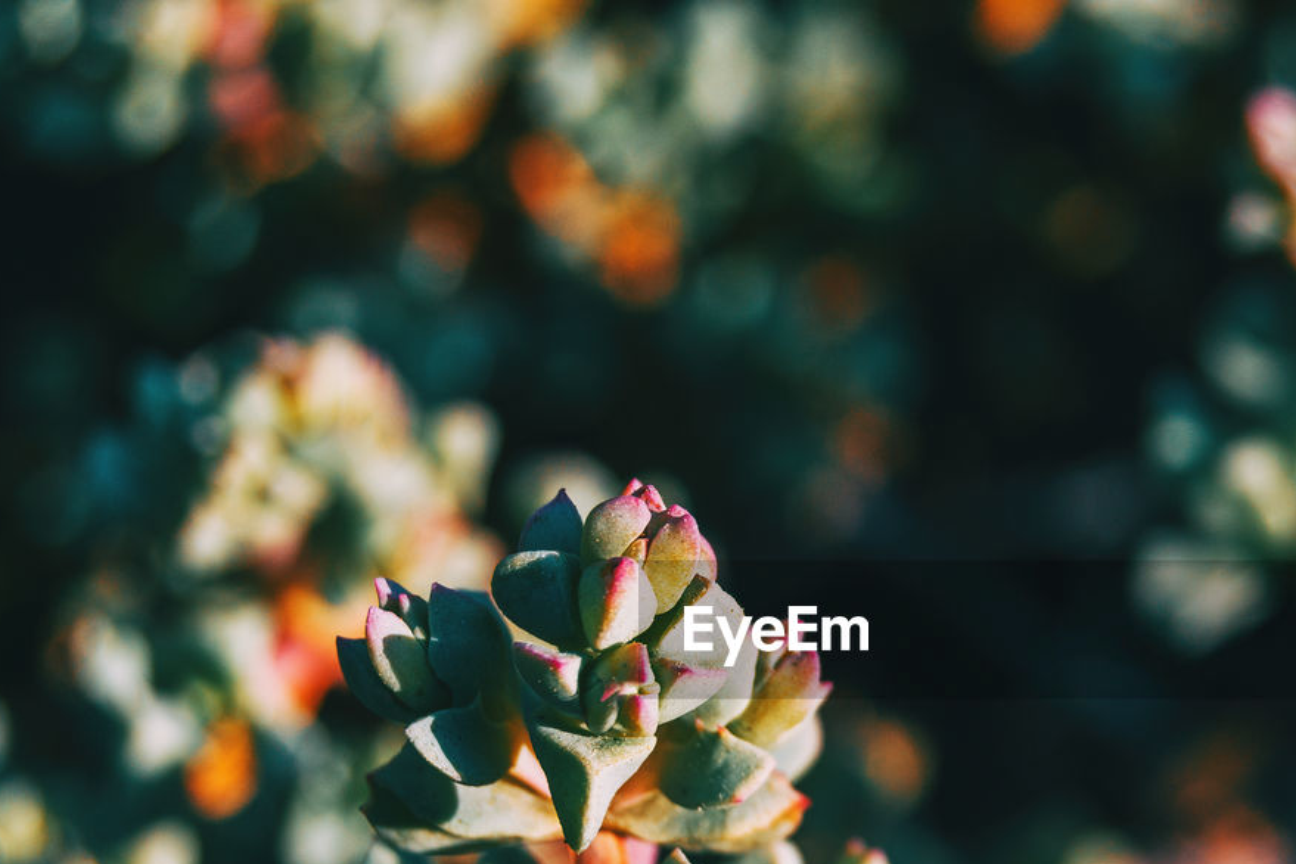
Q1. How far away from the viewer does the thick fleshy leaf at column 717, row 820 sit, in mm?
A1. 179 millimeters

